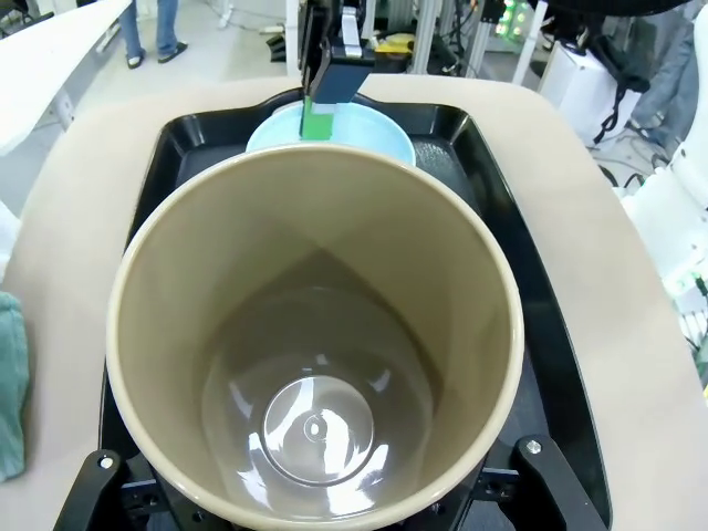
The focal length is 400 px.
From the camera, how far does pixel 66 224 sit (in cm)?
29.5

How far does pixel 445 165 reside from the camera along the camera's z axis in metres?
0.348

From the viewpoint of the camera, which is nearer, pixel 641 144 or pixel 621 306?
pixel 621 306

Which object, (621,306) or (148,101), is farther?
(148,101)

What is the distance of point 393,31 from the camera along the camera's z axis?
1.894m

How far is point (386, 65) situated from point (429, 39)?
0.263m

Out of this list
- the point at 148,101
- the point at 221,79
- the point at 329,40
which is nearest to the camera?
the point at 329,40

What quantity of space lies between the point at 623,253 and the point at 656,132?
2.621m

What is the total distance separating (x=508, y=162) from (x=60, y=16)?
1.093 metres

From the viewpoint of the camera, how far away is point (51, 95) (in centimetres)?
45.9

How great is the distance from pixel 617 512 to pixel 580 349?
0.415 feet

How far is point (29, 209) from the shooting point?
11.93 inches

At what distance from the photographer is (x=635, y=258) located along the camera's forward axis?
1.017 ft

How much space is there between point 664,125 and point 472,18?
154.3 centimetres

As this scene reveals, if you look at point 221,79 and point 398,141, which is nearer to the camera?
point 398,141

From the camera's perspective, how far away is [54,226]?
29.3 cm

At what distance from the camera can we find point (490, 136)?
38.4 centimetres

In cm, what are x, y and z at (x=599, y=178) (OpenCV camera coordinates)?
(27.3, -10.3, 36.6)

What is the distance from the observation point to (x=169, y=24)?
1937mm

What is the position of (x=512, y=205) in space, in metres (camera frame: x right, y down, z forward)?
(0.128, -0.053, 0.287)

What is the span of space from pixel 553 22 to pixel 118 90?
8.937 ft

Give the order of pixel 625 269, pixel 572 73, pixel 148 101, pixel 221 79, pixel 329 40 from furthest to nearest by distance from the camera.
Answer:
1. pixel 221 79
2. pixel 572 73
3. pixel 148 101
4. pixel 625 269
5. pixel 329 40

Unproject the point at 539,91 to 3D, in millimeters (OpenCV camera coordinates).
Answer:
(1015, -960, 1792)
